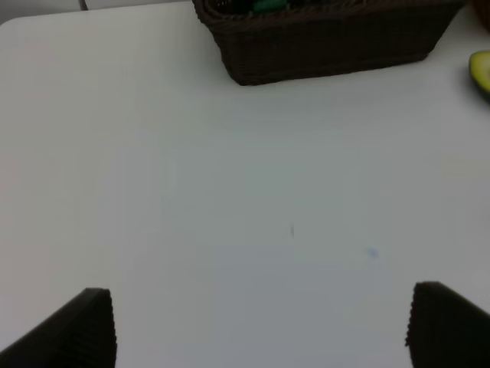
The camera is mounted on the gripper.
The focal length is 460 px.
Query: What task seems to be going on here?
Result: The gripper is over a mostly empty white surface, perhaps about to move an item to or from the basket, but no clear task is under way.
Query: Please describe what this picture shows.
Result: A mostly bare white surface is seen from above, with part of a dark brown basket at the top, a yellow-green object at the right edge, and two dark gripper fingers in the bottom corners.
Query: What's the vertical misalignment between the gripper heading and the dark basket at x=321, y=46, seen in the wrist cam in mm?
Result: To bring the jaws onto the dark basket at x=321, y=46 vertically in the wrist view, the gripper should travel 19 mm up.
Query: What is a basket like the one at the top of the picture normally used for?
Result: It is normally used for holding, storing or carrying things.
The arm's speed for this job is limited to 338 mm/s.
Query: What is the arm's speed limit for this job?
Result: The arm's speed limit is 338 mm/s.
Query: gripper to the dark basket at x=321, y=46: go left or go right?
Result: Horizontally, the dark basket at x=321, y=46 is offset from the gripper to the right.
